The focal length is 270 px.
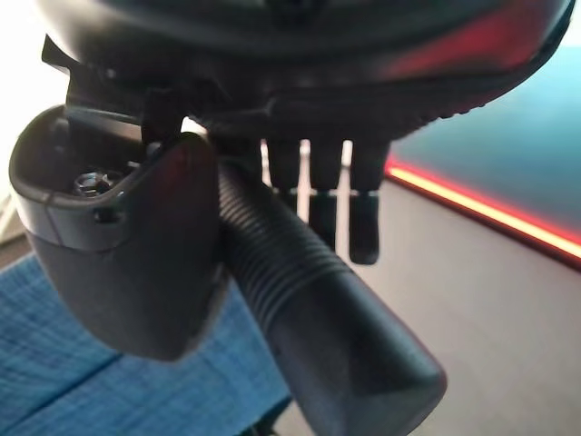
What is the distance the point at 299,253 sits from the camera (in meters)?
0.068

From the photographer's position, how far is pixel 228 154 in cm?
9.5

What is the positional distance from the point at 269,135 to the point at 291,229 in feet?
0.088

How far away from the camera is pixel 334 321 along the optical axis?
57mm

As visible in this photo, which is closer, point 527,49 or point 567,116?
point 527,49

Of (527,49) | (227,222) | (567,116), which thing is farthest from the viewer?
(567,116)

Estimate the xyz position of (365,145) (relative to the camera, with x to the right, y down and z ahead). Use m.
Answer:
(0.028, -0.030, 0.100)

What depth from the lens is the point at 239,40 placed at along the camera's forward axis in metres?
0.045

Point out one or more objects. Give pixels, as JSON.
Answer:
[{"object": "recessed thumb screw", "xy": [87, 185]}]

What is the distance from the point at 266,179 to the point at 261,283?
1.85 inches

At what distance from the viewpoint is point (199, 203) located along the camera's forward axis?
2.54 inches

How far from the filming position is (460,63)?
53 millimetres

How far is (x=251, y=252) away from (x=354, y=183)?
6.0cm

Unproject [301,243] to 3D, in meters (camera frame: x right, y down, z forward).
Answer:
(0.003, 0.004, 0.070)

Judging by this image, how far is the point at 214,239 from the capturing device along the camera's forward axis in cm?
7.1

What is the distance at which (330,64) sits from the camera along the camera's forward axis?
5.0 centimetres

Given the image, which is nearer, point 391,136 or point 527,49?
point 527,49

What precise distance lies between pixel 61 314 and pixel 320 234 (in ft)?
0.372
